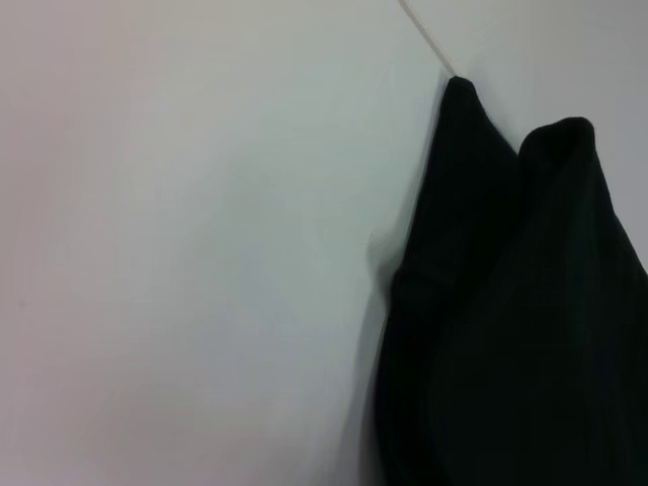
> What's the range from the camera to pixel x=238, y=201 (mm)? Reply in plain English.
Along the camera's viewing axis, pixel x=238, y=201 is 181 millimetres out.
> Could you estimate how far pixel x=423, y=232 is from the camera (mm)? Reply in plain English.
Pixel x=423, y=232 is at a depth of 239 millimetres.
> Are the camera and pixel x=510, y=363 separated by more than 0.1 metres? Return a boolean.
True
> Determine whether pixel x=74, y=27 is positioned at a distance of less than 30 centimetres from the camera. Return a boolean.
True
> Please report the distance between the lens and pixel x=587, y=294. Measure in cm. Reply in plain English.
The range from the camera to pixel x=587, y=294 is 25.8 centimetres.
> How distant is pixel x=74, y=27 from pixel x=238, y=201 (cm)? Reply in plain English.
The 3D distance between pixel x=238, y=201 and pixel x=74, y=27 comes to 6.1 centimetres.
